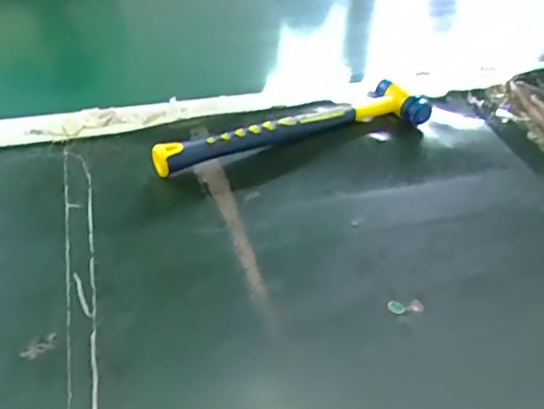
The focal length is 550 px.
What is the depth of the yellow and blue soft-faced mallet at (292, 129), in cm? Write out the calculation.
Opposite edges: (152, 154), (424, 98)
True span ≈ 23.6 cm
Span in the image = sqrt((424 - 152)^2 + (154 - 98)^2) = 278 px
Distance from the camera = focal length * true span / span in the image = 550 * 23.6 / 278 = 46.7 cm
